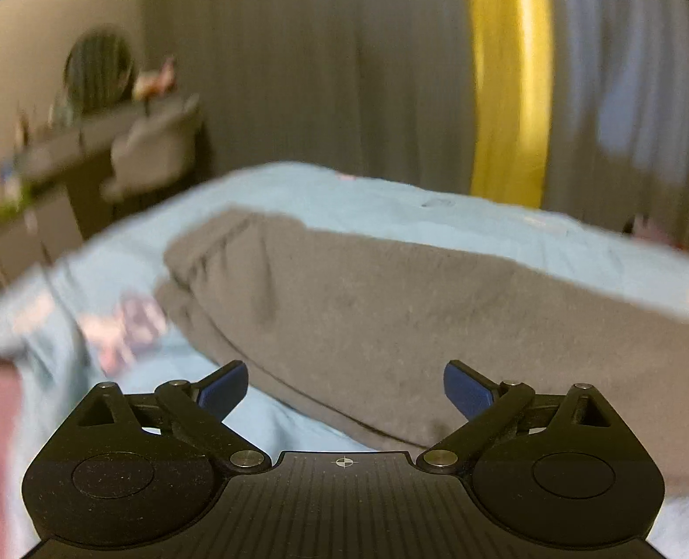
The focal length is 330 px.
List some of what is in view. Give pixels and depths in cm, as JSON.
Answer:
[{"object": "grey pants", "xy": [386, 310], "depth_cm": 28.2}, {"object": "light blue bedsheet", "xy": [386, 205], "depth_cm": 62.9}, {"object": "yellow strip", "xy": [508, 104], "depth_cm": 98.9}]

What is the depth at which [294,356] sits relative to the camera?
24.2 centimetres

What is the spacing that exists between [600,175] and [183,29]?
204.7 centimetres

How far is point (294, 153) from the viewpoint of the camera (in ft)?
4.55

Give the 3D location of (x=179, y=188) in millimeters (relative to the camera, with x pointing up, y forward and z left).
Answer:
(496, 1568, 886)

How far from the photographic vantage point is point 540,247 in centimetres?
48.9

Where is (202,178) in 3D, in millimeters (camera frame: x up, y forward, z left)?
(568, 1661, 791)

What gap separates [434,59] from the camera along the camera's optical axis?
0.98 meters

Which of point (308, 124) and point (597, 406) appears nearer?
point (597, 406)

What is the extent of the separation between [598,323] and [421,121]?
1079mm

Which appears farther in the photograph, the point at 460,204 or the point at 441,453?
the point at 460,204

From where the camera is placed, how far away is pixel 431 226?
555mm

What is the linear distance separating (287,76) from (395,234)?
1071mm

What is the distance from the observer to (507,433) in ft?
0.24

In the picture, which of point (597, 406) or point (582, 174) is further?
point (582, 174)

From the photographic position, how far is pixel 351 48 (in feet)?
3.43

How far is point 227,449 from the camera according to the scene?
0.207 ft

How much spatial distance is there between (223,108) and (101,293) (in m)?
1.37
